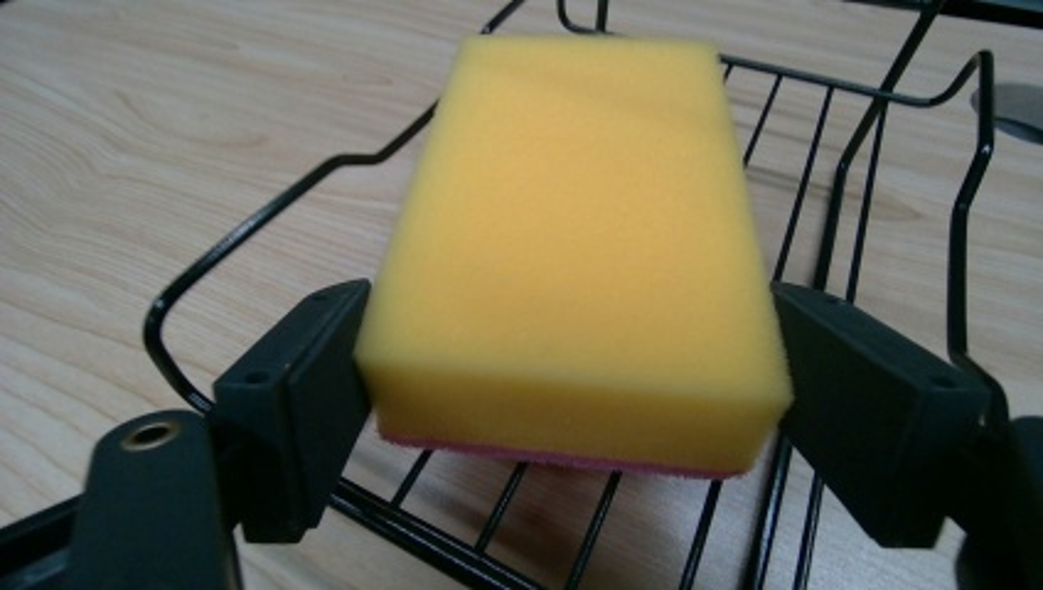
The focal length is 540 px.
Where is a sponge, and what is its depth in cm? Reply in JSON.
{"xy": [569, 340], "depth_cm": 7.6}
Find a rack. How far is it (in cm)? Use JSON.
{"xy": [461, 556], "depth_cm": 8.7}
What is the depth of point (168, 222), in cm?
20.1
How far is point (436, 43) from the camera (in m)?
0.280
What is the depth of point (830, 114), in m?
0.233
